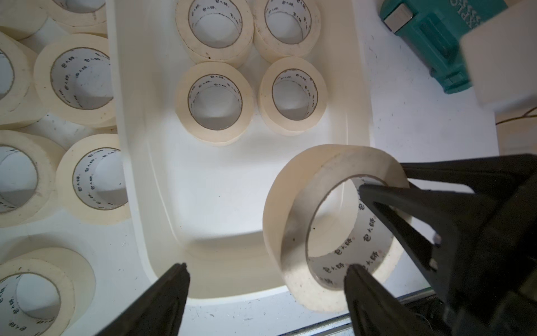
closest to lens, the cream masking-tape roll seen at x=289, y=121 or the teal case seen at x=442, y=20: the cream masking-tape roll
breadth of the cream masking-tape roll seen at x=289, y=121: 12.1 centimetres
